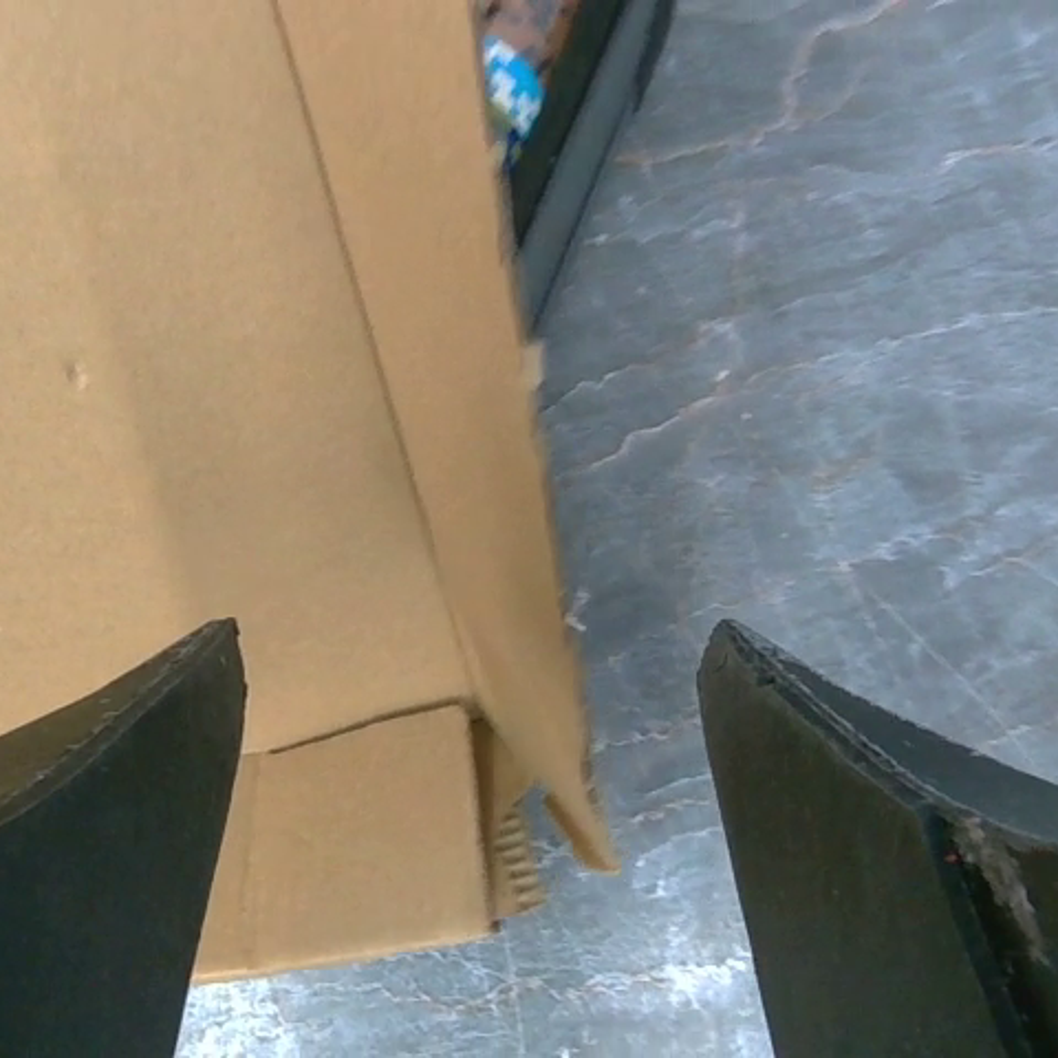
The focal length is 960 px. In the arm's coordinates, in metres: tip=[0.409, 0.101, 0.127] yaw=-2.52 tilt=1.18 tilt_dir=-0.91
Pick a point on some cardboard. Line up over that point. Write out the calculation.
Cardboard: pixel (40, 342)
Spot straight below the gripper: (517, 715)
Gap right in the picture ~ -0.075 m
Gap up in the picture ~ 0.053 m
Picture right, in the arm's axes = (cos(yaw), sin(yaw)) = (cos(-2.52), sin(-2.52)) = (-0.813, -0.582)
Picture up, in the arm's axes = (-sin(yaw), cos(yaw)) = (0.582, -0.813)
Move = gap right * picture right + gap up * picture up = -0.075 * (-0.813, -0.582) + 0.053 * (0.582, -0.813) = (0.092, 0.001) m
New position = tip + move = (0.409, 0.101) + (0.092, 0.001) = (0.501, 0.102) m
Length of the move = sqrt(0.092**2 + 0.001**2) = 0.092 m
Lined up before the move (within 0.02 m)? 0.092 >= 0.02, so no
